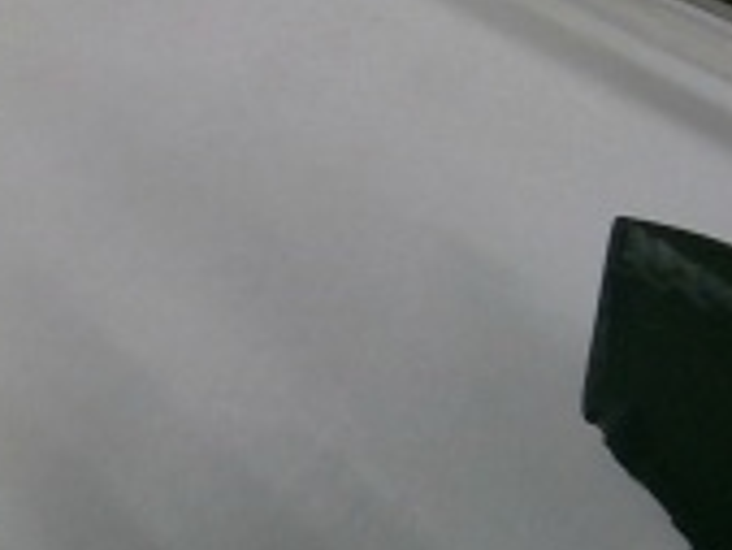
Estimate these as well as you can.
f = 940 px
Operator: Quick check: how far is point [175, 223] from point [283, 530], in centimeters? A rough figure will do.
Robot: 5
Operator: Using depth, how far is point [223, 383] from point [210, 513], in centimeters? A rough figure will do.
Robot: 2
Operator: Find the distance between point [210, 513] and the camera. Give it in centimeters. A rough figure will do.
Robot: 13
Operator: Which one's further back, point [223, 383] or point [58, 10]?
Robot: point [58, 10]
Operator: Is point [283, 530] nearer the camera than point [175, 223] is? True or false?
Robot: True
